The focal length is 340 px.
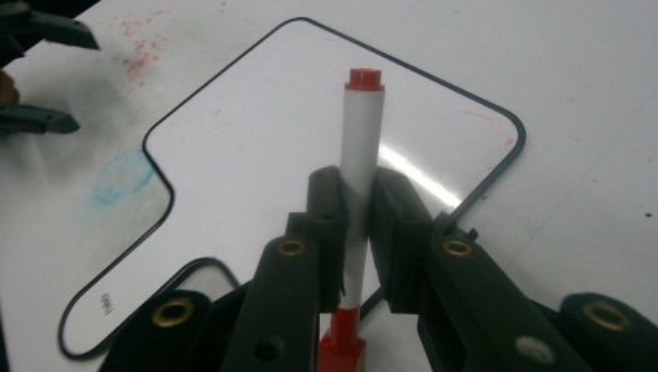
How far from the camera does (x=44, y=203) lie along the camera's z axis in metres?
0.25

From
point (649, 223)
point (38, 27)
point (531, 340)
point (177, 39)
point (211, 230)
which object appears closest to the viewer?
point (531, 340)

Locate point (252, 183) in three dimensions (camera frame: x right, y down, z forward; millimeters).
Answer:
(-44, -1, 197)

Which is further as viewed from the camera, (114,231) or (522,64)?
(114,231)

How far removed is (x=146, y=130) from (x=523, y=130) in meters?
0.25

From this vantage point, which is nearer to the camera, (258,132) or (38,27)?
(258,132)

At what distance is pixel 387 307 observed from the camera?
0.15 m

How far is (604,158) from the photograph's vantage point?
0.15 m

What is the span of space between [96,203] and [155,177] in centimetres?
4.7

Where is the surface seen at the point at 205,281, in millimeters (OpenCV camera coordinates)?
(-64, 50, 176)

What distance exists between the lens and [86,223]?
224 millimetres

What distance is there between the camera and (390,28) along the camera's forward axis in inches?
9.32

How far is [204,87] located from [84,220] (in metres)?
0.12

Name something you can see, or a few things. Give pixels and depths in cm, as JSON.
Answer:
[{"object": "red-capped marker", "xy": [360, 140], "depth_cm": 8.8}]

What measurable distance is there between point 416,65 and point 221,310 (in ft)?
0.64

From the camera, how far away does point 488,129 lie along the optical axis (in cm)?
17.2

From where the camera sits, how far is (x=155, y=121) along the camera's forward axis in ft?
0.85

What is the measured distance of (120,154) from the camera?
0.25 meters
